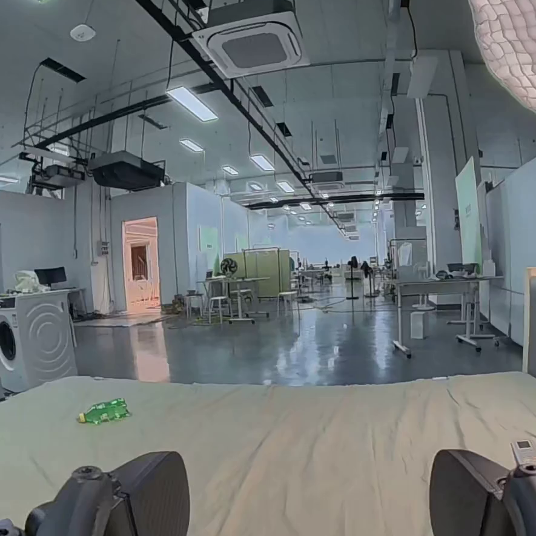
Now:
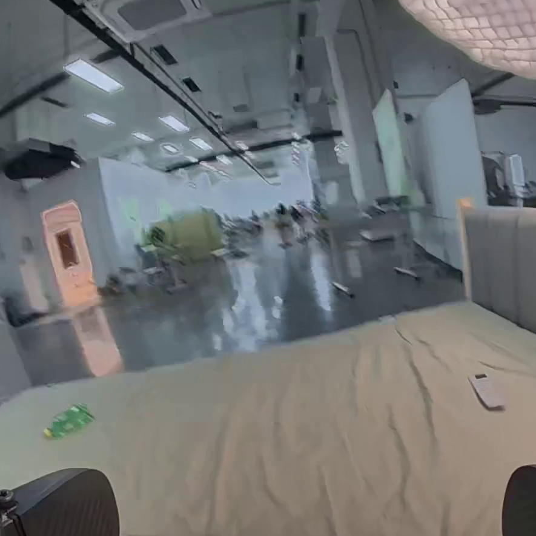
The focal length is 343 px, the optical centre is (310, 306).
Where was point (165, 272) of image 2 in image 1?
[230, 303]
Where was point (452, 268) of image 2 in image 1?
[513, 342]
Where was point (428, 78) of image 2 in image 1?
[512, 150]
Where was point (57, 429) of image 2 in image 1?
[92, 417]
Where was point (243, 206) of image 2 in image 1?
[317, 254]
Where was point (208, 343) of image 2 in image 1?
[258, 376]
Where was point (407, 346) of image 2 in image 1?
[455, 406]
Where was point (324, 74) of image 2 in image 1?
[412, 135]
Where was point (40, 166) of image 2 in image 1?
[129, 178]
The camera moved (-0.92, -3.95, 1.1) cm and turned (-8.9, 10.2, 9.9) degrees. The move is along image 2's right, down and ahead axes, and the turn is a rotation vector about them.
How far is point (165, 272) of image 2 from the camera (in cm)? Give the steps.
Same point in image 1: (230, 303)
Lens distortion: too large to triangulate
Estimated depth ≈ 599.2 cm
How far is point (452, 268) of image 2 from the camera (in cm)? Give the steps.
Same point in image 1: (513, 342)
Lens distortion: too large to triangulate
Estimated depth ≈ 371.2 cm
